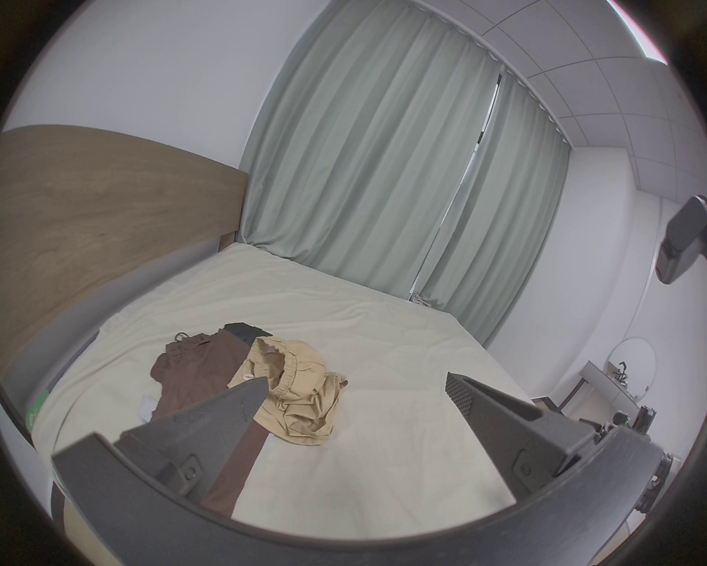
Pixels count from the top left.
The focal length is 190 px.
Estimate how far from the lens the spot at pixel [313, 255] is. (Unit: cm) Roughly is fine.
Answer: 138
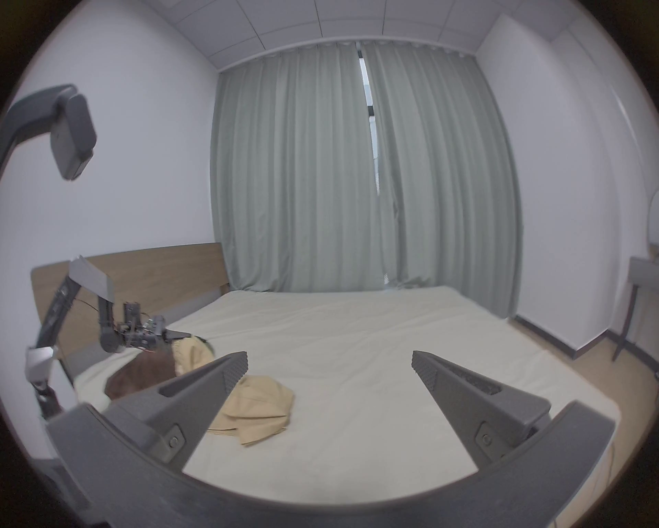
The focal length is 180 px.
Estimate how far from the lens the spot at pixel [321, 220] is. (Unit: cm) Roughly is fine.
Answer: 139
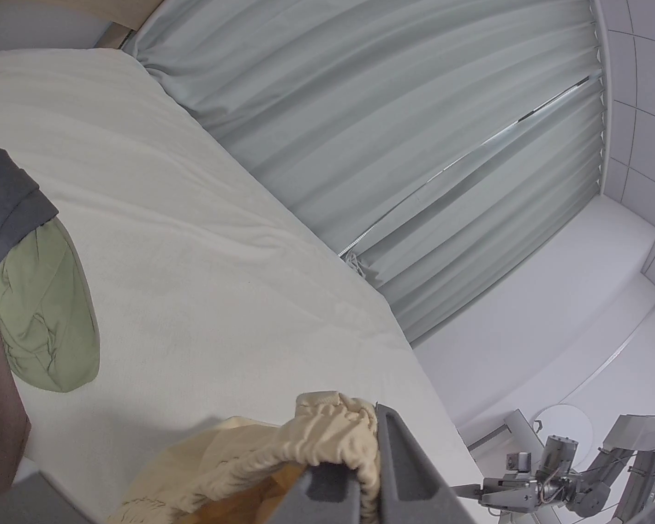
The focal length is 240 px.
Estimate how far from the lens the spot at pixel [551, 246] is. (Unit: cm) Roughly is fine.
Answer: 172
